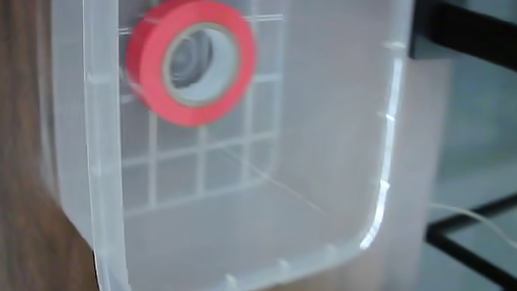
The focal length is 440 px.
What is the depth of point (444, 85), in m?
0.379
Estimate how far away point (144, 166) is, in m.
0.259
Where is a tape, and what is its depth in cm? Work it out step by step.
Location: (190, 58)
Opposite edges: (170, 120), (210, 1)
Apparent span = √((210 − 170)² + (120 − 1)²) = 126 px
Real span ≈ 6.5 cm
Distance from the camera = focal length × real span / apparent span = 440 × 6.5 / 126 = 22.7 cm
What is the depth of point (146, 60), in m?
0.205
